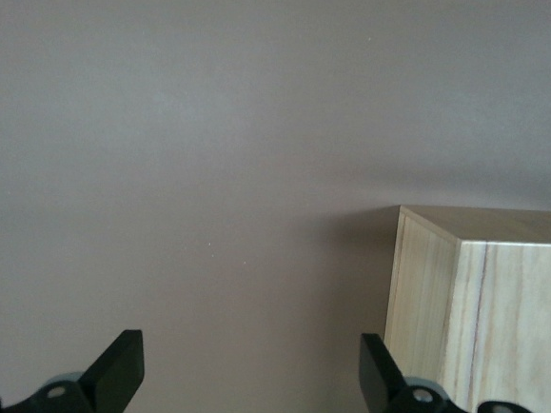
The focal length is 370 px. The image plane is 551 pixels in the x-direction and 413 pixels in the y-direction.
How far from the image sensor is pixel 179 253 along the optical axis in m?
0.622

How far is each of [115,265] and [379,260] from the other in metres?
0.449

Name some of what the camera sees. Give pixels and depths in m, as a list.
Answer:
- wooden box (482,307): 0.401 m

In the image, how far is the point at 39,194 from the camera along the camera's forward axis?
610 mm

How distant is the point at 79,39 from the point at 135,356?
22.84 inches

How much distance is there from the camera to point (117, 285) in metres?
0.635

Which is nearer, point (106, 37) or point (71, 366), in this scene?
point (106, 37)

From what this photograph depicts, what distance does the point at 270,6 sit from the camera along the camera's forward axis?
0.554 metres

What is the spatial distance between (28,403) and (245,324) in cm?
54.6

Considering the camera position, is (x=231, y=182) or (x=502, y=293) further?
(x=231, y=182)

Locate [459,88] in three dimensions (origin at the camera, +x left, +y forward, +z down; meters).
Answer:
(-0.283, 0.569, -0.181)

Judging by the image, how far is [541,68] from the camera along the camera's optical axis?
56.1cm

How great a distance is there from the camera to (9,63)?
57.5 cm

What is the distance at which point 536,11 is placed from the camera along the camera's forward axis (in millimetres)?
549

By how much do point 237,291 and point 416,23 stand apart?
0.509 metres

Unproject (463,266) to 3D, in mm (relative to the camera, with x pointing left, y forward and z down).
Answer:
(-203, 393, 65)

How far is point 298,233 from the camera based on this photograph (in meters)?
0.612
